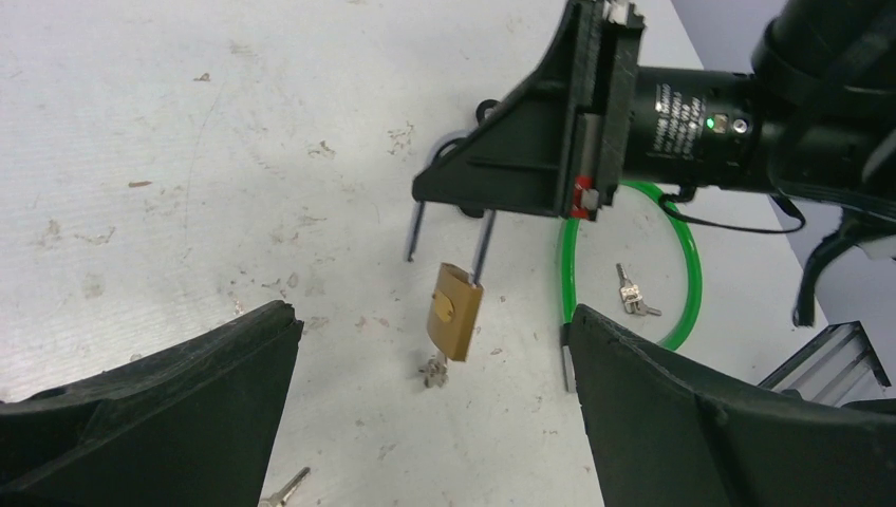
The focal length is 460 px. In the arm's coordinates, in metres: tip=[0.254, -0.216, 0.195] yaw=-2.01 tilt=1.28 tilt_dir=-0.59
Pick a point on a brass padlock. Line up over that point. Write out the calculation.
Brass padlock: at (452, 308)
Spot straight below the gripper: (313, 370)
Offset right in the image ≈ 0.060 m
Offset up in the image ≈ 0.030 m
Image right, in the arm's axes = (cos(yaw), sin(yaw)) = (cos(-2.01), sin(-2.01)) = (-0.425, -0.905)
Image up, in the arm's axes = (-sin(yaw), cos(yaw)) = (0.905, -0.425)
Move = offset right × image right + offset up × image up = 0.060 × (-0.425, -0.905) + 0.030 × (0.905, -0.425) = (0.002, -0.067) m
New position = tip + move = (0.254, -0.216) + (0.002, -0.067) = (0.256, -0.283) m
Distance to move = √(0.002² + (-0.067)²) = 0.067 m
Lined up before the move (within 0.02 m)? 0.067 ≥ 0.02, so no
